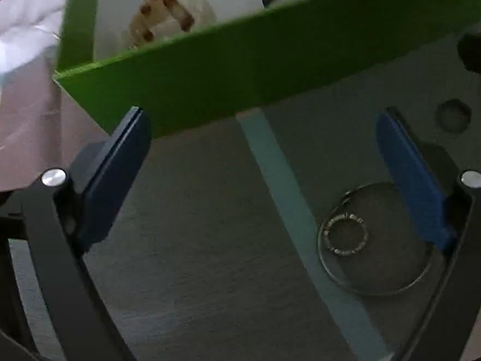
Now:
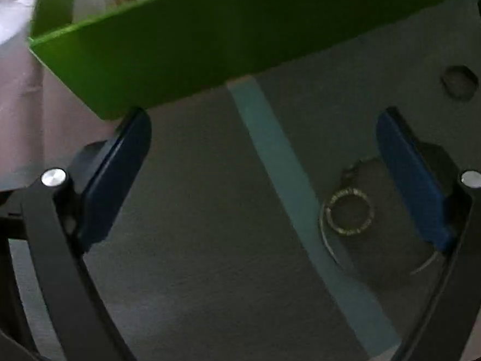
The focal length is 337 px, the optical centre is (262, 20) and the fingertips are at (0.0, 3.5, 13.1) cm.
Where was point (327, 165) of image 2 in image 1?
[325, 191]
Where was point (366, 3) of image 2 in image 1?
[367, 42]
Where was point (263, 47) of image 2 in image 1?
[271, 83]
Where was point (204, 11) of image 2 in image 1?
[218, 53]
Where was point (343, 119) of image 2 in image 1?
[342, 150]
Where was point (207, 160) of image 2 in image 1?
[216, 184]
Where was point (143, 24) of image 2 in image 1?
[161, 63]
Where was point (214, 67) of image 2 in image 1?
[225, 101]
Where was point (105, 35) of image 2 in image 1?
[125, 72]
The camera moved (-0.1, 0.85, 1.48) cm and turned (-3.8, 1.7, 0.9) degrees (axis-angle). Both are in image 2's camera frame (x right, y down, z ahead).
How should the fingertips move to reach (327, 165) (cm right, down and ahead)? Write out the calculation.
In image 1: (325, 191)
Lens distortion: too large to triangulate
Depth by eye ≈ 14.4 cm
Right of the camera ≈ 3.0 cm
Down from the camera ≈ 6.7 cm
From the fingertips = (right, down, depth) - fingertips = (3.0, 6.7, 14.4) - (0.0, 3.5, 13.1) = (3.0, 3.2, 1.3) cm
Between the fingers? no
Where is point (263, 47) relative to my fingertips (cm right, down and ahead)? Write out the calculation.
In image 1: (271, 83)
Lens distortion: small
With the camera's turn undone = (271, 83) rotated by (3.8, -1.7, -0.9) degrees = (262, 60)
Parallax in y = 60 - 47 = 13 px
Pixels from centre = 60 - 20 = 40 px
Depth = (focal length · move down - pixels from centre · move ahead) / parallax = (337 · 0.85 - 40 · 1.48) / 13 = (286.45 - 59.2) / 13 = 227.25 / 13 = 17.5 cm
Right of the camera = (x - centre x) · depth / focal length = (263 - 262) · 17.5 / 337 = 0.1 cm
Down from the camera = (y - centre y) · depth / focal length = (47 - 20) · 17.5 / 337 = 1.4 cm
From the fingertips = (right, down, depth) - fingertips = (0.1, 1.4, 17.5) - (0.0, 3.5, 13.1) = (0.1, -2.1, 4.4) cm
Between the fingers? no
